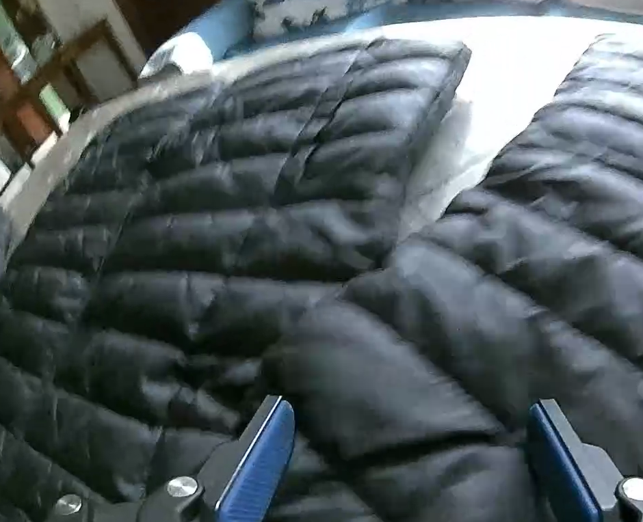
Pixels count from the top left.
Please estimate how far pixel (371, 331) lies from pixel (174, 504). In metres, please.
0.093 metres
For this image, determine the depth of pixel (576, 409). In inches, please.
4.0 inches
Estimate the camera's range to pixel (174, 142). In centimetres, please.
32.1 centimetres
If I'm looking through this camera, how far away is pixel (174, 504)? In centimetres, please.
7.1 centimetres
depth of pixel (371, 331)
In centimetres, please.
14.7 centimetres
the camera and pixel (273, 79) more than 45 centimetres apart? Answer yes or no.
no
